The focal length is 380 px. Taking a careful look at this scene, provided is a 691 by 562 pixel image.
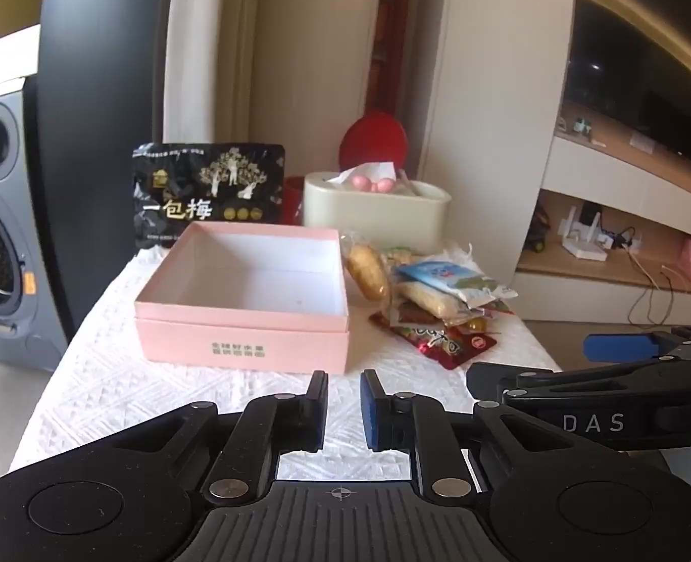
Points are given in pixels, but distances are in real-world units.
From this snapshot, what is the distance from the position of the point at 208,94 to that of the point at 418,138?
2.445ft

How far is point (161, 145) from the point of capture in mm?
482

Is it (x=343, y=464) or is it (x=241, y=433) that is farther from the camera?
(x=343, y=464)

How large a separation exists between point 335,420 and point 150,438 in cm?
25.1

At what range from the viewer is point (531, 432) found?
0.257 ft

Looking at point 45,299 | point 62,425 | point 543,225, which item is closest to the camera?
point 62,425

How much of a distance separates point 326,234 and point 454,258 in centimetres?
24.0

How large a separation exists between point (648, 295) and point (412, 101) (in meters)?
1.47

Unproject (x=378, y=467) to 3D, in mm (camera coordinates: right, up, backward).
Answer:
(26, -146, -271)

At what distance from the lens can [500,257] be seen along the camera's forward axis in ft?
4.15

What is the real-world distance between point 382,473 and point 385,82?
130.3 centimetres

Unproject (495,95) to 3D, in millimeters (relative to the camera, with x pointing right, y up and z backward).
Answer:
(459, 568, -995)

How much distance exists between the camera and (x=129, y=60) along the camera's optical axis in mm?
499

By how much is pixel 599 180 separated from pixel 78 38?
1605 mm

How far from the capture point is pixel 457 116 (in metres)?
1.03

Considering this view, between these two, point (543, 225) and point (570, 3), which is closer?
point (570, 3)

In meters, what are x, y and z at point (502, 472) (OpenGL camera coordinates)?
(0.034, -0.040, -0.068)

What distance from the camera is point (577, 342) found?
1.38 metres

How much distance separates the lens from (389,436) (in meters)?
0.10

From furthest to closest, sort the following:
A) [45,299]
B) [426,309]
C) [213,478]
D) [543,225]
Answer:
[543,225] → [45,299] → [426,309] → [213,478]

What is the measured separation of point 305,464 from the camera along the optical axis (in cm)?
26.9

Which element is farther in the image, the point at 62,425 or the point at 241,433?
the point at 62,425

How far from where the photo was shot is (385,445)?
100 mm
